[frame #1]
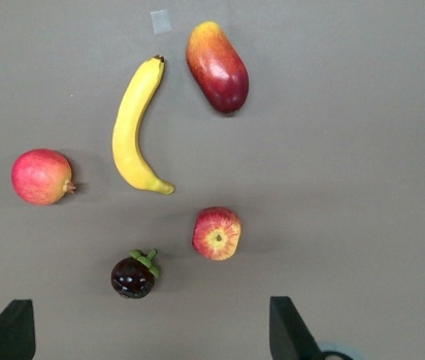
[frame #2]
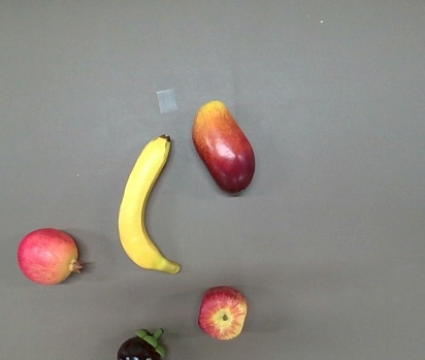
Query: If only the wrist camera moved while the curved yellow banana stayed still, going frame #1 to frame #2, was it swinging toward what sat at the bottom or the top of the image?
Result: the top
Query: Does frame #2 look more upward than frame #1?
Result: yes
